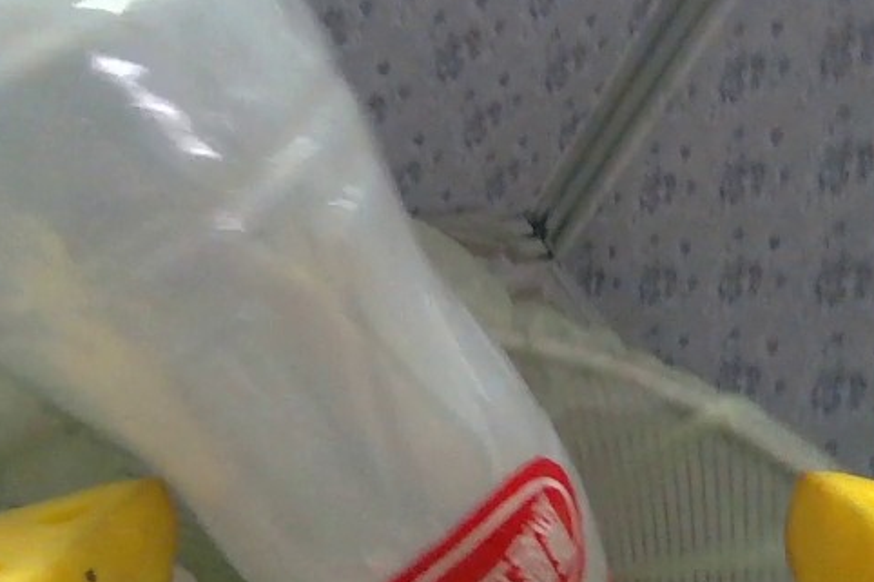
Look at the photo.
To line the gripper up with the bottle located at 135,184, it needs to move 3.5 centimeters to the left.
